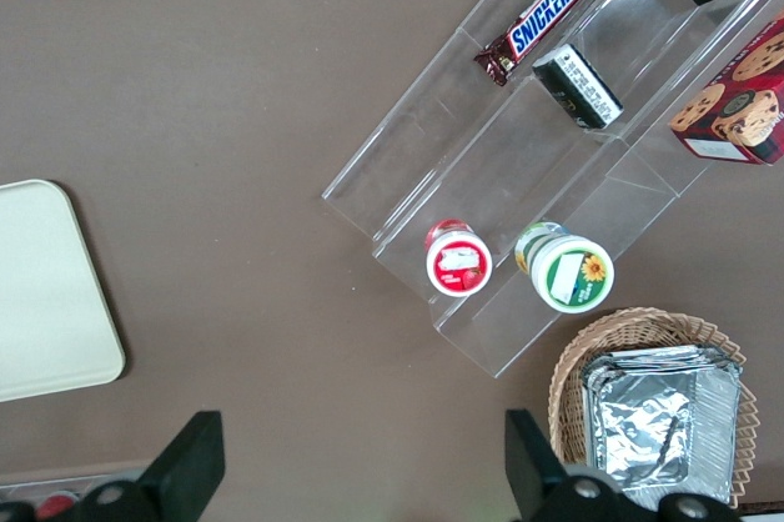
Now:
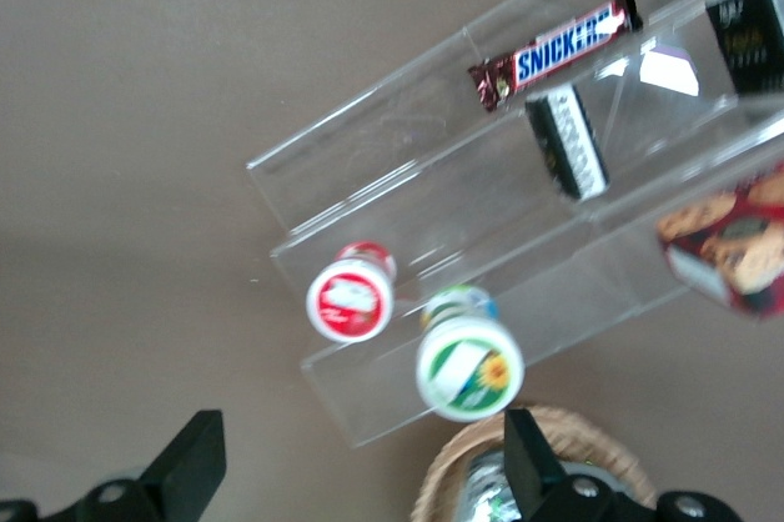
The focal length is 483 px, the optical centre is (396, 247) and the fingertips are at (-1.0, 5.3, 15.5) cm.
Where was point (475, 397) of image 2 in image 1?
[584, 293]
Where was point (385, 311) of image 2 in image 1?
[488, 262]
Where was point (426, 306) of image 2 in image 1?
[514, 249]
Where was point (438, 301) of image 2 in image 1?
[525, 241]
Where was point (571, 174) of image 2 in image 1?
[591, 110]
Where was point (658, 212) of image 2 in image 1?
[667, 116]
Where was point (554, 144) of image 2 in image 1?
[570, 92]
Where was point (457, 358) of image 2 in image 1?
[563, 268]
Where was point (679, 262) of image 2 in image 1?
[698, 145]
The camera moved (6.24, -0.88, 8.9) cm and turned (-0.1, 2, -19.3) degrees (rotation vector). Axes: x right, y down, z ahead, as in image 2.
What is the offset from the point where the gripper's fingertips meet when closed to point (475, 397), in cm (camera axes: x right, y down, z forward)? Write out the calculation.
In image 1: (584, 293)
Lens distortion: small
Without the rotation = (584, 293) rotated by (0.1, -2, 19.3) degrees = (540, 348)
Parallax in x = 540 − 475 = 65 px
Pixels from centre = 540 − 396 = 144 px
Depth = (focal length × move right − pixels from centre × move ahead) / parallax = (483 × 6.24 − 144 × 8.9) / 65 = (3013.92 − 1281.6) / 65 = 1732.32 / 65 = 26.7 cm
Right of the camera = (x − centre x) × depth / focal length = (475 − 396) × 26.7 / 483 = 4.4 cm
Down from the camera = (y − centre y) × depth / focal length = (397 − 247) × 26.7 / 483 = 8.3 cm
From the fingertips = (right, down, depth) − fingertips = (4.4, 8.3, 26.7) − (-1.0, 5.3, 15.5) = (5.4, 3.0, 11.2) cm
Between the fingers? no
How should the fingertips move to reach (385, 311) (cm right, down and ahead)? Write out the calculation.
In image 1: (488, 262)
Lens distortion: small
Without the rotation = (488, 262) rotated by (0.1, -2, 19.3) degrees = (461, 288)
Parallax in x = 461 − 385 = 76 px
Pixels from centre = 461 − 396 = 65 px
Depth = (focal length × move right − pixels from centre × move ahead) / parallax = (483 × 6.24 − 65 × 8.9) / 76 = (3013.92 − 578.5) / 76 = 2435.42 / 76 = 32.0 cm
Right of the camera = (x − centre x) × depth / focal length = (385 − 396) × 32.0 / 483 = -0.7 cm
Down from the camera = (y − centre y) × depth / focal length = (311 − 247) × 32.0 / 483 = 4.2 cm
From the fingertips = (right, down, depth) − fingertips = (-0.7, 4.2, 32.0) − (-1.0, 5.3, 15.5) = (0.3, -1.1, 16.5) cm
Between the fingers? no
